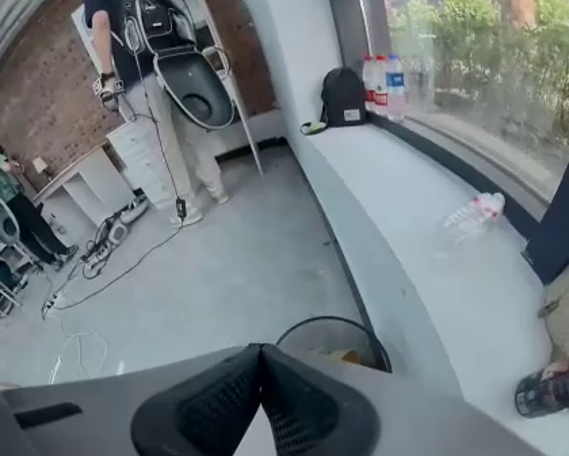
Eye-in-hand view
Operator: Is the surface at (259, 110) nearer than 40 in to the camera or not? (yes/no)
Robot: No
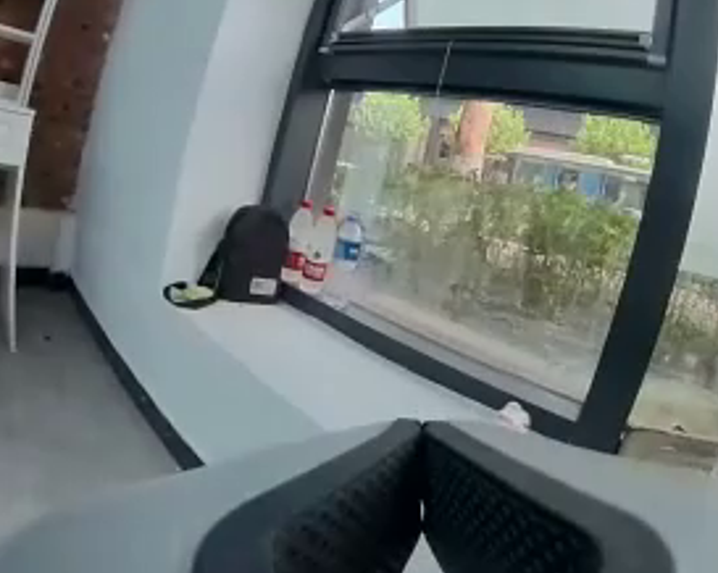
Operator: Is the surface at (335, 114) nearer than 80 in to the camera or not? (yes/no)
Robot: Yes
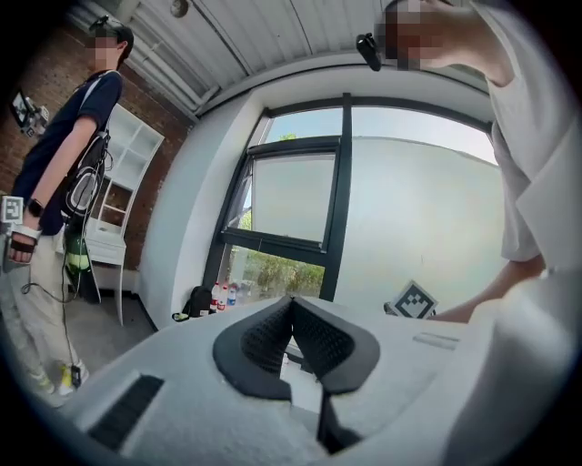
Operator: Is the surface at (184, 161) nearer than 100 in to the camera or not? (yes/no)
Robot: Yes
